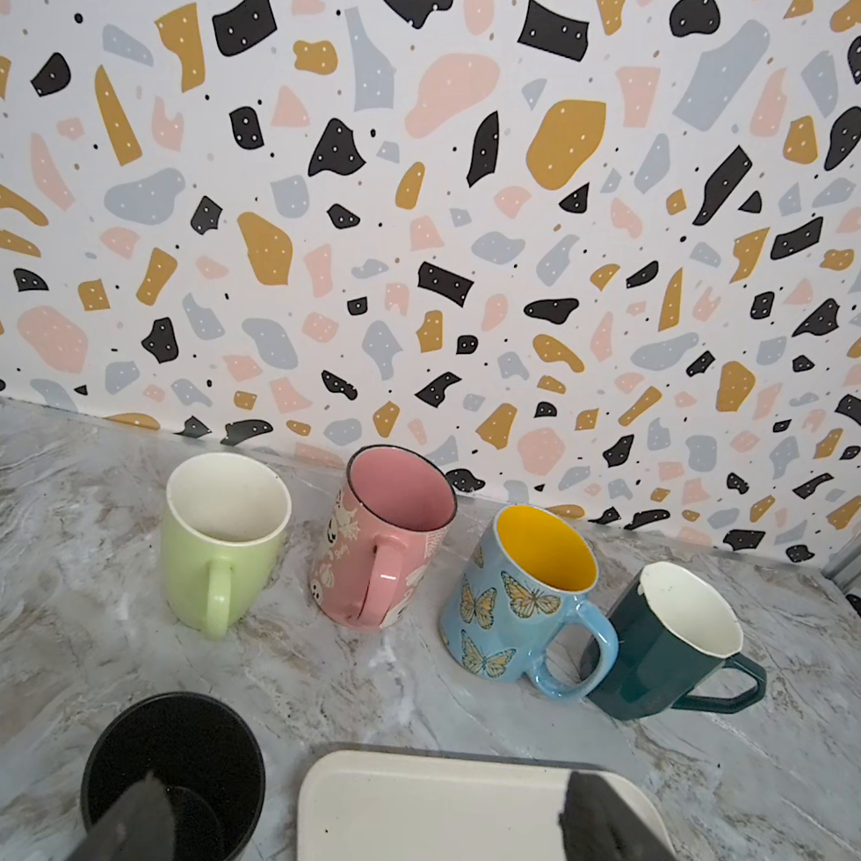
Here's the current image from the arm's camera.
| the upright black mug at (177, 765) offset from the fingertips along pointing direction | 168 millimeters |
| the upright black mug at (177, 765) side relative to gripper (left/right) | left |
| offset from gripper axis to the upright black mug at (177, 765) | left by 105 millimeters, down by 193 millimeters |
